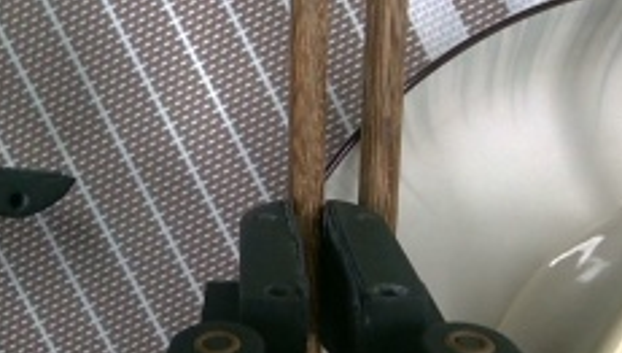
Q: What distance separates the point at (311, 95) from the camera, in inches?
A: Depth: 3.5 inches.
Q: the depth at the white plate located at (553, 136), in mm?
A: Somewhere near 140 millimeters.
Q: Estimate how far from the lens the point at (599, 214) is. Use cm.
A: Around 14.4 centimeters.
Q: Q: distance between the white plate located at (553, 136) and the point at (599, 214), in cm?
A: My estimate is 2.3 centimeters.
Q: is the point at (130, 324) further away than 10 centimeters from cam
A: Yep.
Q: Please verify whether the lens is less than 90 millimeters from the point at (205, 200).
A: Nope.
